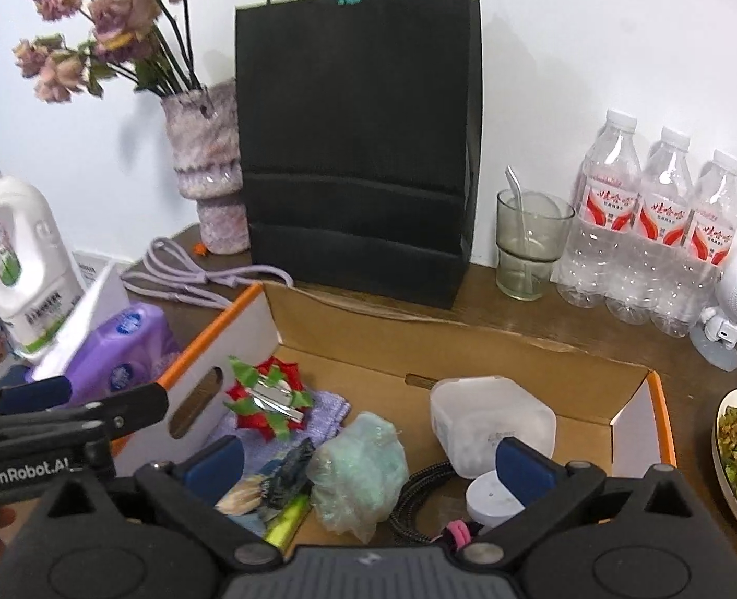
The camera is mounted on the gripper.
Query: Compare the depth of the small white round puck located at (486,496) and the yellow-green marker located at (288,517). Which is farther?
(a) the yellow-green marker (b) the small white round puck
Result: a
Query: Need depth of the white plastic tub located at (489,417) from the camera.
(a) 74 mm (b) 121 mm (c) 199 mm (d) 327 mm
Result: c
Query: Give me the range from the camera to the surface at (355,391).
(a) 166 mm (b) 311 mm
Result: b
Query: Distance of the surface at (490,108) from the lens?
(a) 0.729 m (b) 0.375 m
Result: b
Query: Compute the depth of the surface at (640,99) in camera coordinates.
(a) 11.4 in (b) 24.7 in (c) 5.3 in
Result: a
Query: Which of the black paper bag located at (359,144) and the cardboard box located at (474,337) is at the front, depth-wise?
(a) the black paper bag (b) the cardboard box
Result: b
